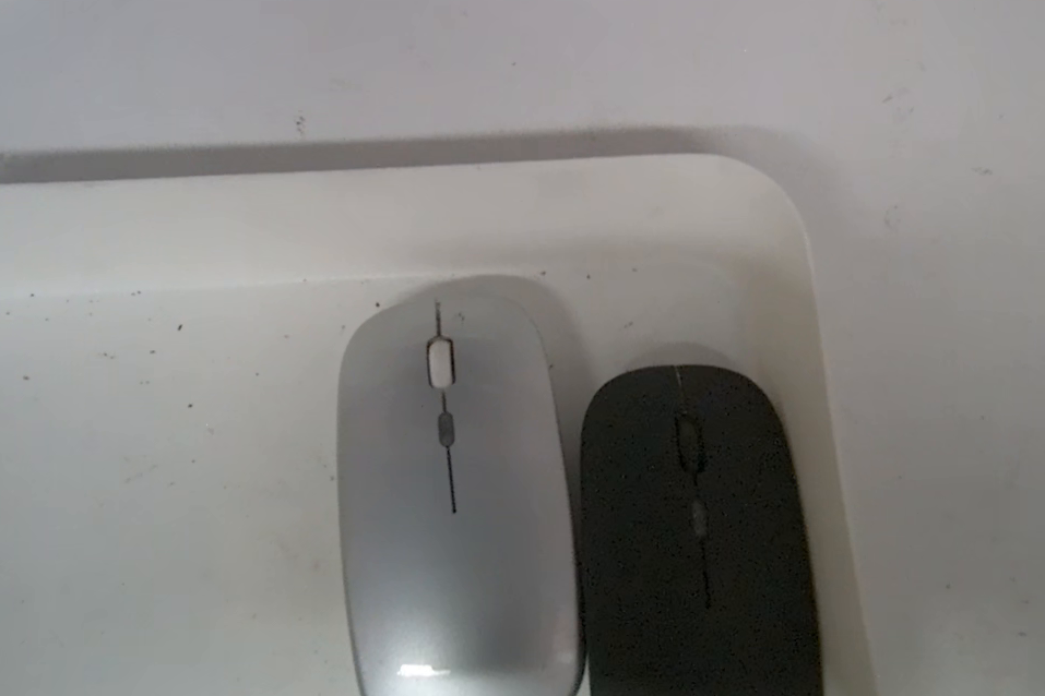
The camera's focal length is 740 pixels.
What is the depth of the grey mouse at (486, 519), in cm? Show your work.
Actual size ≈ 5.6 cm
Endpoints: (342, 531), (569, 513)
Size in pixels = √((569 − 342)² + (531 − 513)²) = 228 px
Distance from the camera = focal length × actual size ÷ size in pixels = 740 × 5.6 ÷ 228 = 18.2 cm
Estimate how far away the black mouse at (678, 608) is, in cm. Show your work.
Actual size ≈ 5.7 cm
Endpoints: (582, 618), (813, 595)
Size in pixels = √((813 − 582)² + (618 − 595)²) = 232 px
Distance from the camera = focal length × actual size ÷ size in pixels = 740 × 5.7 ÷ 232 = 18.2 cm
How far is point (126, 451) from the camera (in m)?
0.20
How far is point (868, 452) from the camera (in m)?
0.22
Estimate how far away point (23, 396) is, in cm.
20.8
